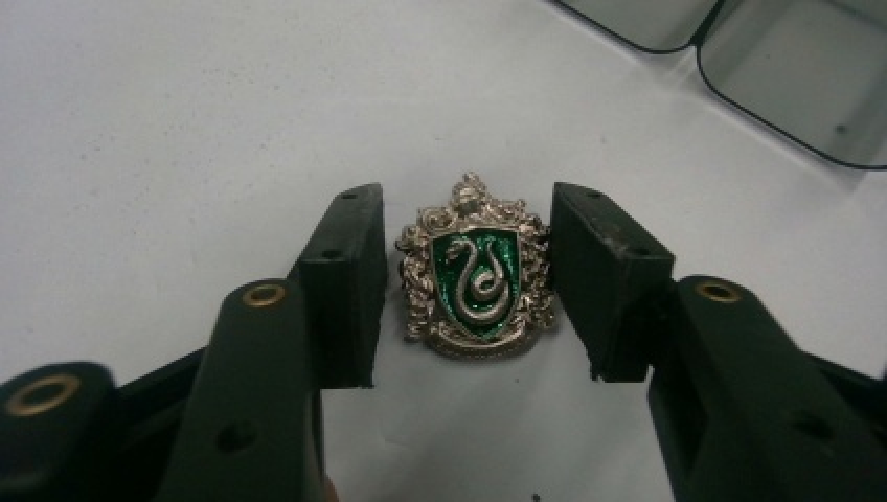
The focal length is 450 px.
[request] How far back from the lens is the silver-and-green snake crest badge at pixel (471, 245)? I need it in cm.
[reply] It's about 9.1 centimeters away.
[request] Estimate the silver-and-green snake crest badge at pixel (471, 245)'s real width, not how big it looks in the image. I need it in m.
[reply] Approximately 0.030 meters.
